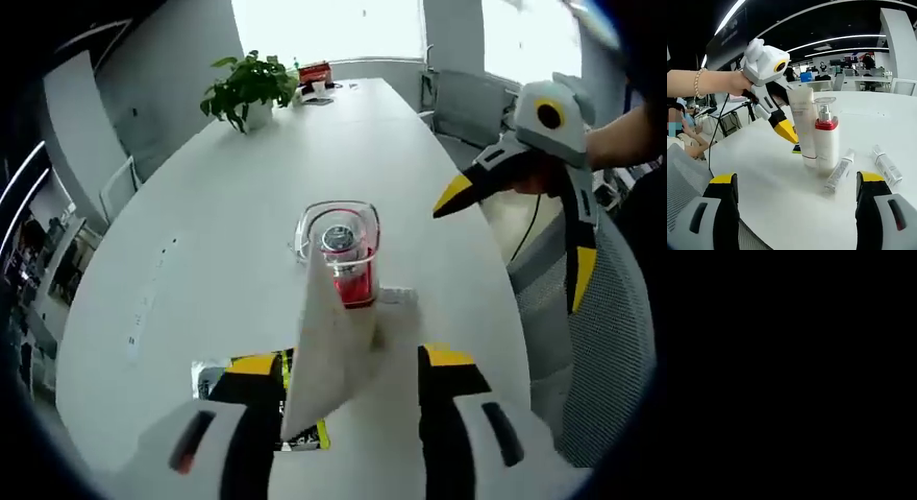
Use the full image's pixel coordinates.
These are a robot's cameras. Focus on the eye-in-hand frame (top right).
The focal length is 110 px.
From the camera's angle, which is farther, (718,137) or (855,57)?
(855,57)

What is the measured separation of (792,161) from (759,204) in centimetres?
14.9

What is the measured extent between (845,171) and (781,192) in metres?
0.144

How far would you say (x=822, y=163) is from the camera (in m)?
0.222

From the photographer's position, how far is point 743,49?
0.508 m

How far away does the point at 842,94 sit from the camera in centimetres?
90.2

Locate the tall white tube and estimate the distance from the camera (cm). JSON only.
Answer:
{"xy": [804, 124], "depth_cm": 22.3}

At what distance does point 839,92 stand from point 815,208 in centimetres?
100.3

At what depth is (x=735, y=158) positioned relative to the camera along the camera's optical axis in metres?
0.370

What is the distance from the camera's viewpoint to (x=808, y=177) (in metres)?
0.242

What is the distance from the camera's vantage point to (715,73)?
187mm

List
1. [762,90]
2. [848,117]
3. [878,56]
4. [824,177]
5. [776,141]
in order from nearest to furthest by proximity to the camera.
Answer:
[762,90], [824,177], [776,141], [848,117], [878,56]

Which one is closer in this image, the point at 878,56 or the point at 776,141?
the point at 776,141

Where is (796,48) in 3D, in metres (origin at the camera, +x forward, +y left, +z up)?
(4.471, -0.177, 3.600)

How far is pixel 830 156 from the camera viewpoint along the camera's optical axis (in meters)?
0.204

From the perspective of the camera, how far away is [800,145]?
0.261m

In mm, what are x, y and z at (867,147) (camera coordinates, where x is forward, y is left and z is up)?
(270, -218, -65)

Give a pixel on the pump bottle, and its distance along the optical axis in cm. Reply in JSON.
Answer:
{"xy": [826, 138], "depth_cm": 18.9}

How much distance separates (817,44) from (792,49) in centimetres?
126.2
